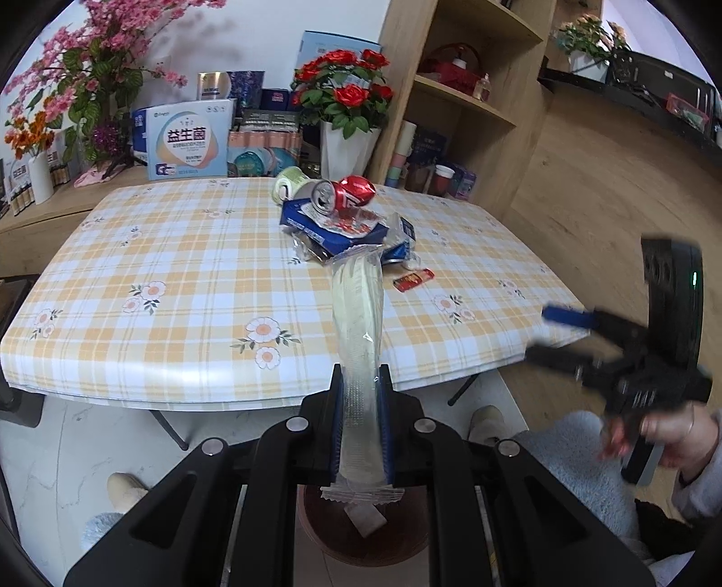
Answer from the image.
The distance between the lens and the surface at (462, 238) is 0.621 metres.
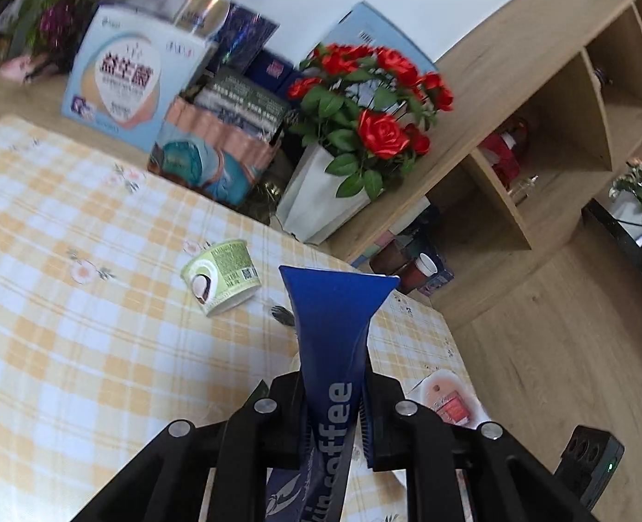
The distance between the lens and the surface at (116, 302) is 0.234 metres.
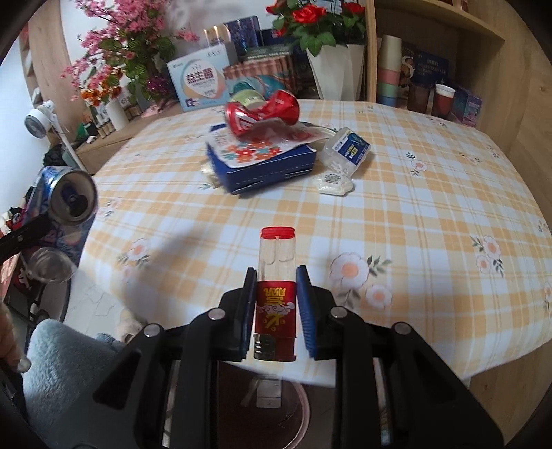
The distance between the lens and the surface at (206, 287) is 0.202 metres.
